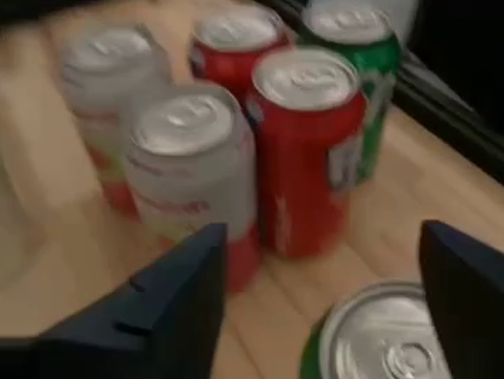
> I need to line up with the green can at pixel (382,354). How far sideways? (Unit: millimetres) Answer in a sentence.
The lateral move that lines the hand up with the green can at pixel (382,354) is 23mm right.
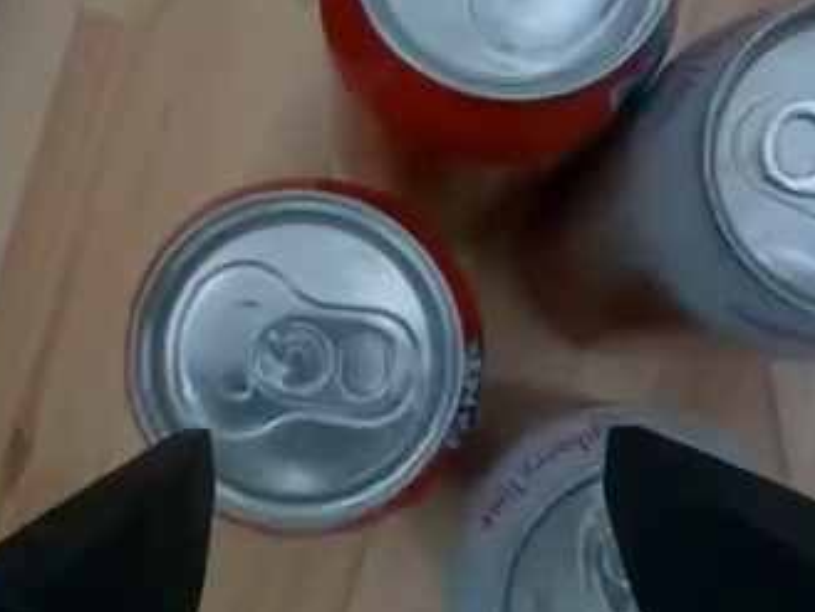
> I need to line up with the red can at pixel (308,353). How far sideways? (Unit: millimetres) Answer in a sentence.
The lateral move that lines the hand up with the red can at pixel (308,353) is 13mm left.
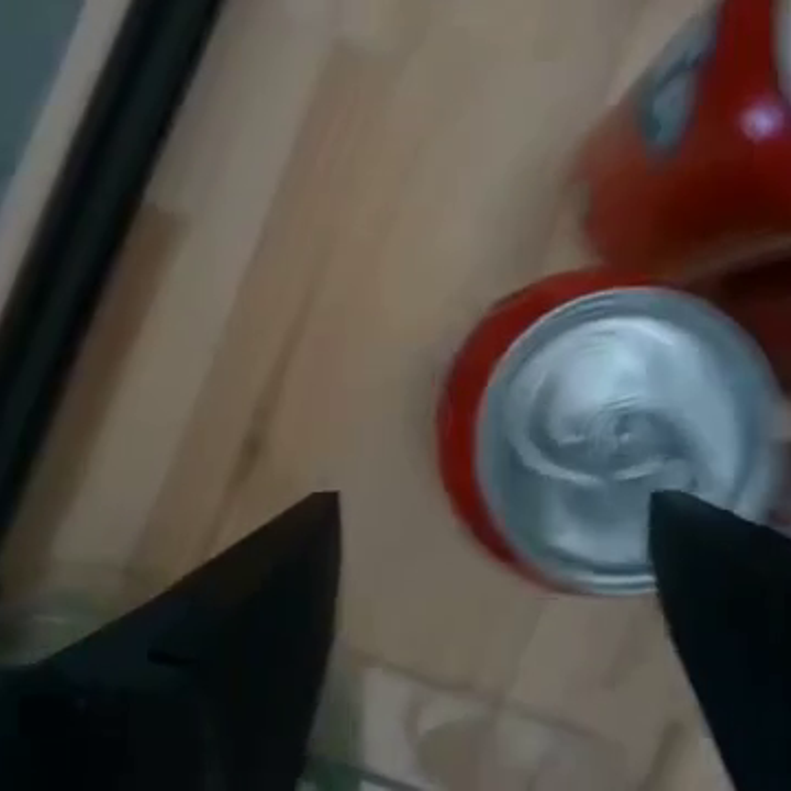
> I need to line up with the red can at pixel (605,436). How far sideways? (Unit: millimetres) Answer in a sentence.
The lateral move that lines the hand up with the red can at pixel (605,436) is 21mm right.
